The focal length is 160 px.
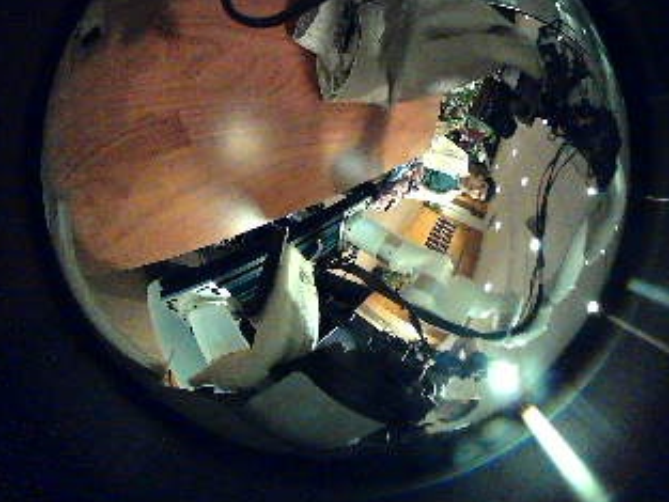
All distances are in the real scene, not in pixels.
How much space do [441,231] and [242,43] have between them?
246.87 inches

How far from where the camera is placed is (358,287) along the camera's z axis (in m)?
0.522

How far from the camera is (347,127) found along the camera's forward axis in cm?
18.9

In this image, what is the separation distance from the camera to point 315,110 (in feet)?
0.452

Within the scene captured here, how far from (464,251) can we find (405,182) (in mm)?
5615

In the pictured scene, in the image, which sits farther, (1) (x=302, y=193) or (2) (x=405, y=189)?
(2) (x=405, y=189)

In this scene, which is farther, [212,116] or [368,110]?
[368,110]

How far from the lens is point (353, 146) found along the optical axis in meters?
0.229

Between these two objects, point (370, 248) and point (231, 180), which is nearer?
point (231, 180)

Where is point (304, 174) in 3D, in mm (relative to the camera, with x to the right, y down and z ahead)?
(-42, -99, 199)

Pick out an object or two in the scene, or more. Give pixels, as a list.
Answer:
- table [184, 144]

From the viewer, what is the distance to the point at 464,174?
892 millimetres

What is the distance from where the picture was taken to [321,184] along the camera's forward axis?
0.237 metres

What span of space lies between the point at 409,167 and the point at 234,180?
946 mm

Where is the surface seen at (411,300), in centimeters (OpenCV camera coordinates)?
(18.0, 13.5, 40.1)

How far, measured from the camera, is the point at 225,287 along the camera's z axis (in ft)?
1.008

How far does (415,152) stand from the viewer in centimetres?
46.9

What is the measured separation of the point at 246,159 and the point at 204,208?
2.76 inches
